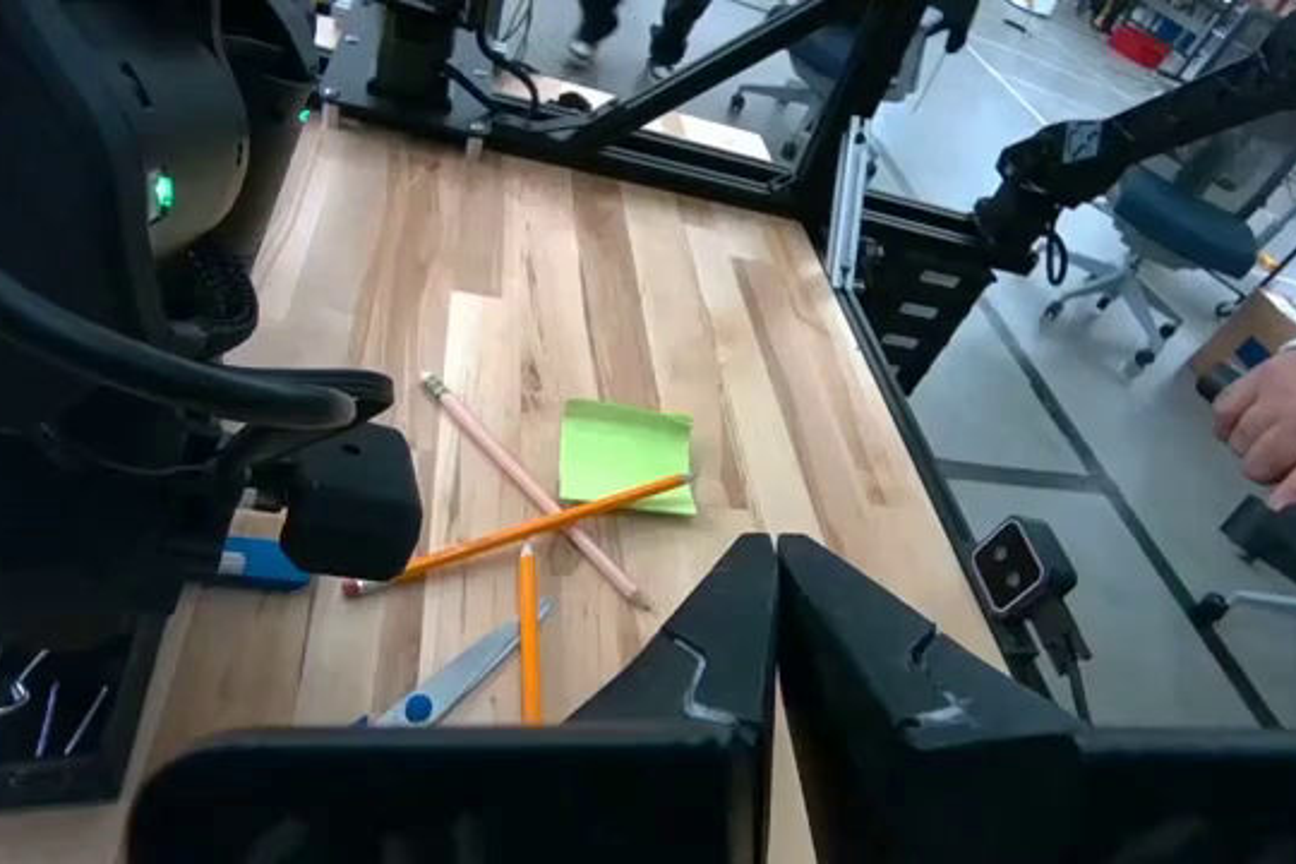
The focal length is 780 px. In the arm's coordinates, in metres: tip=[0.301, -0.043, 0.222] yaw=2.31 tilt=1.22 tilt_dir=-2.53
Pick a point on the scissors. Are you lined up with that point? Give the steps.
Scissors: at (428, 704)
Where the gripper would land if it went straight down: below the image
Error right in the image ≈ -0.057 m
Error up in the image ≈ 0.092 m
Image right, in the arm's axes = (cos(yaw), sin(yaw)) = (cos(2.31), sin(2.31)) = (-0.674, 0.739)
Image up, in the arm's axes = (-sin(yaw), cos(yaw)) = (-0.739, -0.674)
Move = error right * image right + error up * image up = -0.057 * (-0.674, 0.739) + 0.092 * (-0.739, -0.674) = (-0.030, -0.104) m
Target = tip + move = (0.301, -0.043) + (-0.030, -0.104) = (0.271, -0.147) m
Distance to move = sqrt((-0.030)^2 + (-0.104)^2) = 0.108 m
Lined up (within 0.02 m)? 0.108 >= 0.02, so no
